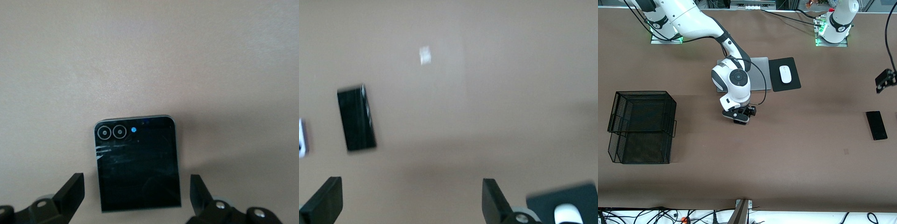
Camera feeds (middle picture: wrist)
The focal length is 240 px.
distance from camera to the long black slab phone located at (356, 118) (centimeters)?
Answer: roughly 58 centimeters
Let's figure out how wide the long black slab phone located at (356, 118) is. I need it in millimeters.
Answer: roughly 72 millimeters
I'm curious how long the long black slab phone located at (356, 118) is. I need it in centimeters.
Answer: roughly 15 centimeters
